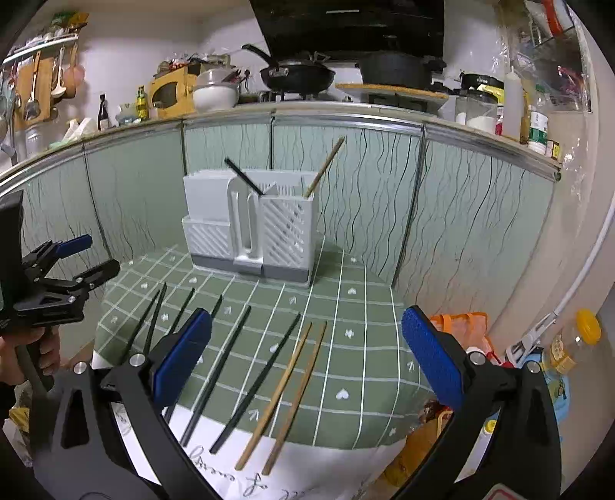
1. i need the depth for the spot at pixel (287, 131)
Roughly 65.6 cm.
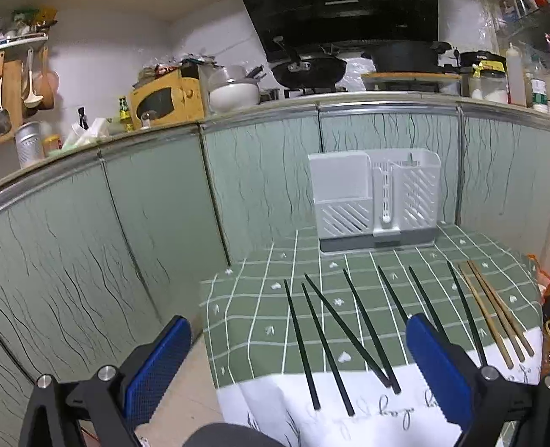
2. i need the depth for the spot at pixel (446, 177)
Roughly 68.6 cm.
